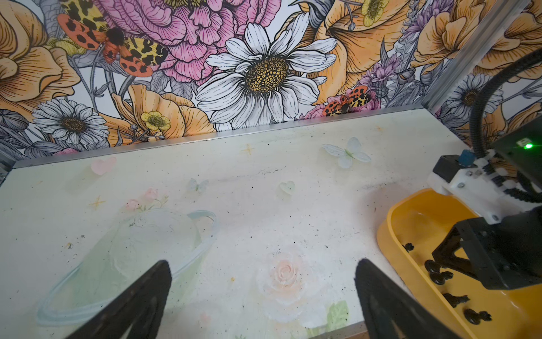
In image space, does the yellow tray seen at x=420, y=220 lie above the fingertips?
yes
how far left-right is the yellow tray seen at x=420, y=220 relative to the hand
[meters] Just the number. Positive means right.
0.313
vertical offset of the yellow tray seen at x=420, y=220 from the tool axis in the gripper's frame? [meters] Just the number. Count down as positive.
0.176
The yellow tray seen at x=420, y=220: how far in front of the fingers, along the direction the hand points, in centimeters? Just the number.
22.3
